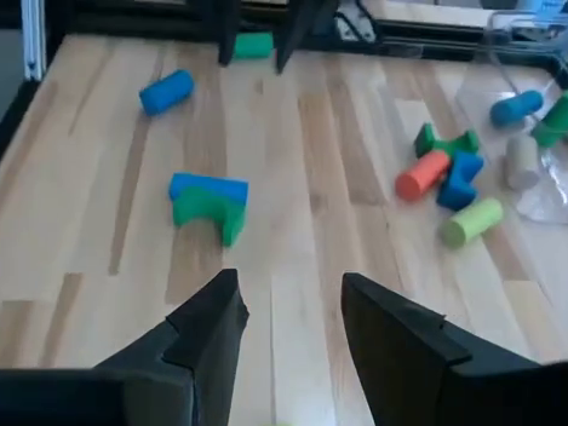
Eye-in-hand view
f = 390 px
**is it lined up with the blue block at pixel (230, 188) within 3 centimeters or not
Reply YES or NO.**
NO

**Euclidean distance, fingertips → the light green cylinder at pixel (481, 216) (centimetres)? A rough figure will do.**
34 centimeters

**How far forward of the tool tip is the blue block at pixel (230, 188), along the tool axis (centimetres)? A rough figure will do.**
28 centimeters

